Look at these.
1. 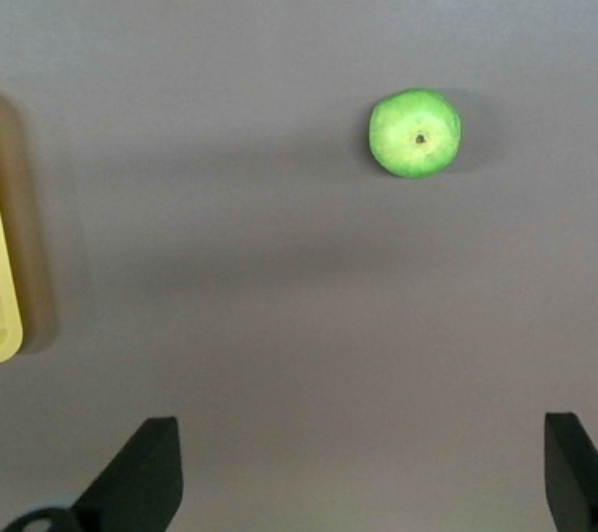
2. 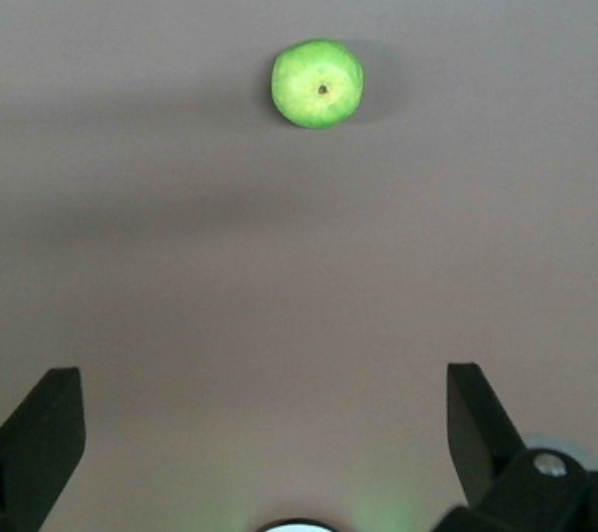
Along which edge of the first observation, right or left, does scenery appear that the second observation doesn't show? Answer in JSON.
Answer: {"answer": "left"}
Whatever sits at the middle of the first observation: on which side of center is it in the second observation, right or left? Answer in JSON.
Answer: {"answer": "left"}
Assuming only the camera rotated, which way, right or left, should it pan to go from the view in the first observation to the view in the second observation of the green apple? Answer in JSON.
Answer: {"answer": "right"}
